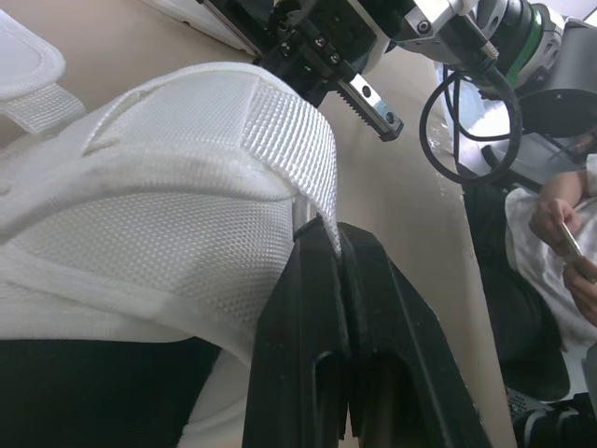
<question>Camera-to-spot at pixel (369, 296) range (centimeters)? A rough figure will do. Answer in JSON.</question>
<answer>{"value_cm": 6}</answer>
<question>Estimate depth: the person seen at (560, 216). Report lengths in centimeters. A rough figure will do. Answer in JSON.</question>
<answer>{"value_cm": 78}</answer>
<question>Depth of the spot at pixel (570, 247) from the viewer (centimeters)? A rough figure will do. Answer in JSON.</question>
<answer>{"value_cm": 77}</answer>
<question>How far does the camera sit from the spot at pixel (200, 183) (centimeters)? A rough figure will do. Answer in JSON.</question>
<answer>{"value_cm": 7}</answer>
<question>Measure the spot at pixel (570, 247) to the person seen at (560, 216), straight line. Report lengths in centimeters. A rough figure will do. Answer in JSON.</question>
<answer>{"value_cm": 7}</answer>
